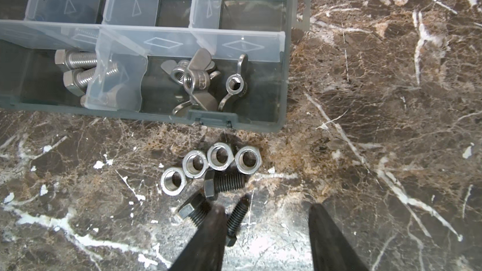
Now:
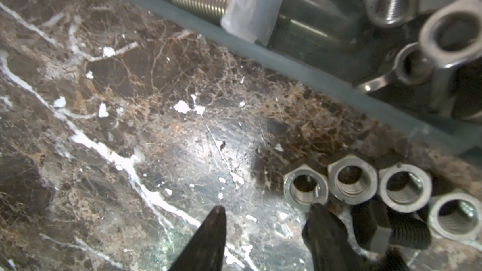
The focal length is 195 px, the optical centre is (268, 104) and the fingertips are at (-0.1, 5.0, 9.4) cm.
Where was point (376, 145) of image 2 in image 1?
[210, 141]
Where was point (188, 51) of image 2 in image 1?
[98, 130]
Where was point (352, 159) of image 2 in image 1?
[192, 152]
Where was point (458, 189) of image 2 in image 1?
[246, 146]
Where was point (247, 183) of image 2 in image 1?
[147, 198]
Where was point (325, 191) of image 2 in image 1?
[183, 177]
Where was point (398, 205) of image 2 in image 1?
[220, 166]
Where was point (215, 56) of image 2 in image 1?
[114, 127]
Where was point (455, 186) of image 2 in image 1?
[246, 145]
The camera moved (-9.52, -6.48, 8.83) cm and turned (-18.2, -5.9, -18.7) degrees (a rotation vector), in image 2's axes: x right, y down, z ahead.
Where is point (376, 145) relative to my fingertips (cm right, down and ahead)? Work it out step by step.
In image 1: (210, 141)
Lens distortion: small
With the camera's turn undone = (210, 141) rotated by (18.2, 5.9, 18.7) degrees = (232, 62)
Shift in x = 232 − 376 = -144 px
Pixels from centre = 232 − 268 = -36 px
Depth = (focal length × move right − pixels from centre × move ahead) / shift = (195 × (-9.52) − (-36) × 8.83) / (-144) = (-1856.4 − (-317.88)) / (-144) = -1538.52 / (-144) = 10.7 cm
Right of the camera ≈ 6.0 cm
Down from the camera ≈ 2.1 cm
From the fingertips = (right, down, depth) − fingertips = (6.0, 2.1, 10.7) − (-0.1, 5.0, 9.4) = (6.1, -2.9, 1.3) cm
Is that point where the fingertips would close? no
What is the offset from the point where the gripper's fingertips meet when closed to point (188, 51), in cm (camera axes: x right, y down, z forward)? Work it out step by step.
In image 1: (98, 130)
Lens distortion: small
With the camera's turn undone = (98, 130) rotated by (18.2, 5.9, 18.7) degrees = (133, 17)
Shift in x = 133 − 188 = -55 px
Pixels from centre = 133 − 268 = -135 px
Depth = (focal length × move right − pixels from centre × move ahead) / shift = (195 × (-9.52) − (-135) × 8.83) / (-55) = (-1856.4 − (-1192.05)) / (-55) = -664.35 / (-55) = 12.1 cm
Right of the camera ≈ -5.0 cm
Down from the camera ≈ -3.1 cm
From the fingertips = (right, down, depth) − fingertips = (-5.0, -3.1, 12.1) − (-0.1, 5.0, 9.4) = (-4.9, -8.1, 2.7) cm
Is that point where the fingertips would close? no
